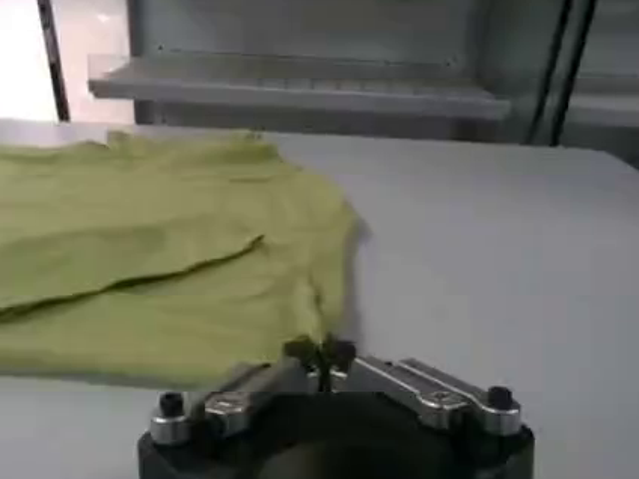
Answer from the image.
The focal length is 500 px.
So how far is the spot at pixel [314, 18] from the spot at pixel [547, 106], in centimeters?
Around 66.6 centimeters.
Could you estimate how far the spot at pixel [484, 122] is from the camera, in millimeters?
The camera is 1271 millimeters from the spot at pixel [484, 122].
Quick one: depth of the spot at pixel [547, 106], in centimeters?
97.0 centimeters or so.
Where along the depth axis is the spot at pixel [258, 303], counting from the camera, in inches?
The spot at pixel [258, 303] sits about 10.3 inches away.
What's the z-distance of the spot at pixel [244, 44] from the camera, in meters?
Depth: 1.358 meters.
